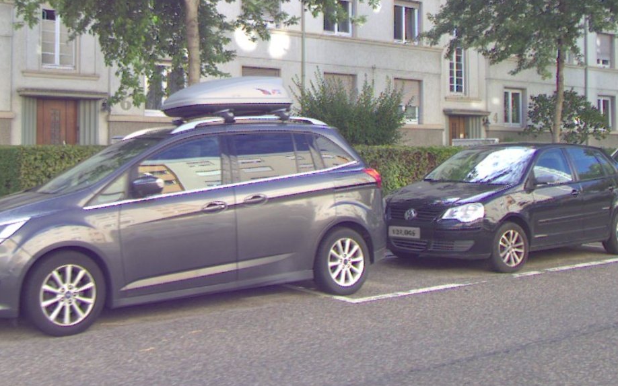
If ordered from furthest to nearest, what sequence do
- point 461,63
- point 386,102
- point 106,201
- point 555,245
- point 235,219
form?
point 461,63 > point 386,102 > point 555,245 > point 235,219 > point 106,201

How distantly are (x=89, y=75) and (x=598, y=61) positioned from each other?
27627mm

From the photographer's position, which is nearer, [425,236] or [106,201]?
[106,201]

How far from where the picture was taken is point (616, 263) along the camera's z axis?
343 inches

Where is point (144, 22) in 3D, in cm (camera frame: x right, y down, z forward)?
(-298, -297, 1158)

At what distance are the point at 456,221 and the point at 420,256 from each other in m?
0.95

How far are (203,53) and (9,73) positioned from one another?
7062 millimetres

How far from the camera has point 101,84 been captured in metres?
18.5

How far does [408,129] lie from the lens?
26965 mm

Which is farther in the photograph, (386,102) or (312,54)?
(312,54)

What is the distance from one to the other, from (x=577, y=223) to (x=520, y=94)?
23.7 meters

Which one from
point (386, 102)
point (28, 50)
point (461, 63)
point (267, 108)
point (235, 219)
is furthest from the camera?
point (461, 63)

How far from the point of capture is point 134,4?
43.3 ft

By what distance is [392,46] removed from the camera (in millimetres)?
26217

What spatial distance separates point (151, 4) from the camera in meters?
12.7

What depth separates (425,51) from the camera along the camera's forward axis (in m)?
27.4

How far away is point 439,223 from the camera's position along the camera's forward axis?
803 cm

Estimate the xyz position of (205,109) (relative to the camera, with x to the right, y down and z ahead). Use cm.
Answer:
(-100, -77, 633)

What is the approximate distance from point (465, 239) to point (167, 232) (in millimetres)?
3694

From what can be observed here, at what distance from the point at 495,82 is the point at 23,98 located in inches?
820

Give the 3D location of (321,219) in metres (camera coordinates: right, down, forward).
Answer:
(0.09, 0.24, 6.55)

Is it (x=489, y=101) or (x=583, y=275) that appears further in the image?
(x=489, y=101)

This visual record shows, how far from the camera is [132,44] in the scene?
39.4 feet
